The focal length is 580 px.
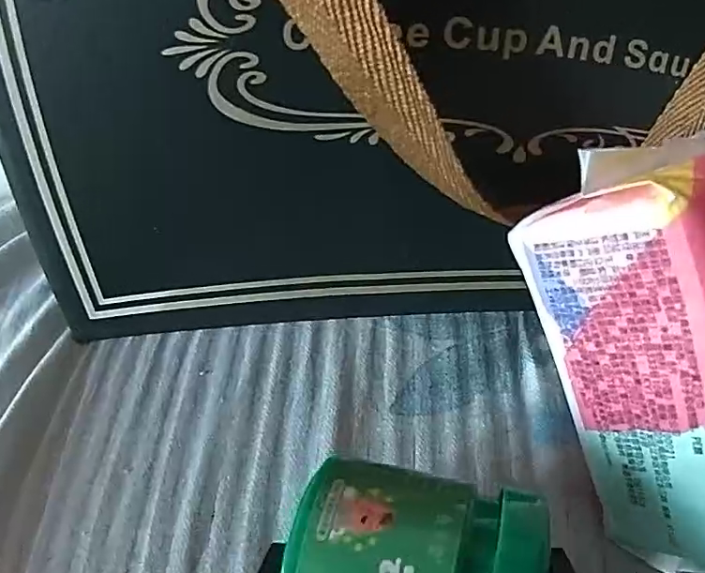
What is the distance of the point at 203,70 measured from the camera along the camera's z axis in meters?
0.127

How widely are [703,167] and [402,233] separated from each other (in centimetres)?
8.7

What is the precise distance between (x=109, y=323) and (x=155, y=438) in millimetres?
46

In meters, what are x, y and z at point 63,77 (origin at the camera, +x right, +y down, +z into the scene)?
(-0.071, -0.055, 0.123)

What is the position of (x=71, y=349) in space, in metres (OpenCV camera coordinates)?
(-0.094, 0.017, 0.176)

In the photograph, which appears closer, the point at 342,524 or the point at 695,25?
the point at 342,524

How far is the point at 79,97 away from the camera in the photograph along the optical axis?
0.127 m

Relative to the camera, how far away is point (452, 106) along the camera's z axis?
13.6cm

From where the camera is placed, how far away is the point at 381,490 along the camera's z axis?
3.73 inches

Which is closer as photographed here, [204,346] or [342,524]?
[342,524]

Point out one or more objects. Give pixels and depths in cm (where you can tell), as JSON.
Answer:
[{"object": "dark gift bag", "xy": [413, 61]}, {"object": "green plastic jar", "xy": [385, 558], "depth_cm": 8.5}]

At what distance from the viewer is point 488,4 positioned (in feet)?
0.388

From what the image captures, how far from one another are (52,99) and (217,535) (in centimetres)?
11.6

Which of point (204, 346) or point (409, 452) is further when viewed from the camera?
point (204, 346)

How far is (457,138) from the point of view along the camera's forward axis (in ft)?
0.465

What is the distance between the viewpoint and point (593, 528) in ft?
0.401

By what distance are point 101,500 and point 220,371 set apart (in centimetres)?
5.2

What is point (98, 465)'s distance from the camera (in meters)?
0.143
